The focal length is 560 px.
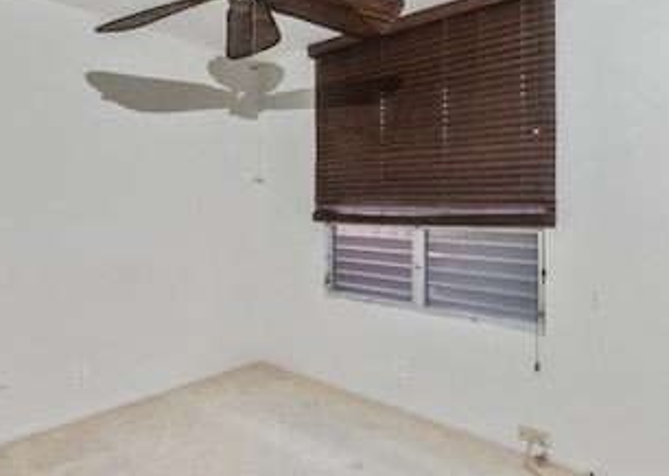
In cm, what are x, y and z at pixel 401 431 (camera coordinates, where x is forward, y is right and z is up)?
(330, 34, -108)

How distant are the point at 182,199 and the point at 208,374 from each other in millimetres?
1290

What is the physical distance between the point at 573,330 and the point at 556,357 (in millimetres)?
162

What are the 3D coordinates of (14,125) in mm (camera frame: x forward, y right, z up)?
(2773, -1744, 610)

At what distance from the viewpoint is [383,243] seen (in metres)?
3.75

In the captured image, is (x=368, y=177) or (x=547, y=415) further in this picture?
(x=368, y=177)

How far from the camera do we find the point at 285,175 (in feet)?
13.6

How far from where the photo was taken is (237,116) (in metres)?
4.10

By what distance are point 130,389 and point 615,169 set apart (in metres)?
2.98

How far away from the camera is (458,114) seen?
3197 millimetres

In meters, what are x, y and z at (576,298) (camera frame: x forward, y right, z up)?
(2.92, 1.13, -0.28)

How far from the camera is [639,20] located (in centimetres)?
266

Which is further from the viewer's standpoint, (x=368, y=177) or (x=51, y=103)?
(x=368, y=177)

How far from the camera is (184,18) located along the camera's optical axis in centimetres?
319

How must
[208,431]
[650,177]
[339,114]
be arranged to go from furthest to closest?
[339,114]
[208,431]
[650,177]

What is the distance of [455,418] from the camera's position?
3348mm

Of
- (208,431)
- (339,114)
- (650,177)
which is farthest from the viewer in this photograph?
(339,114)

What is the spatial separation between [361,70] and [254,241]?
1.53 meters

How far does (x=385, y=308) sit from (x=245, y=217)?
1.31 metres

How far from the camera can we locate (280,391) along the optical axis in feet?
12.6

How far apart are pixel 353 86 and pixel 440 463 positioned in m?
2.29

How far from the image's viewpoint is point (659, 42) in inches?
103

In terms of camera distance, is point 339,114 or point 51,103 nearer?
point 51,103
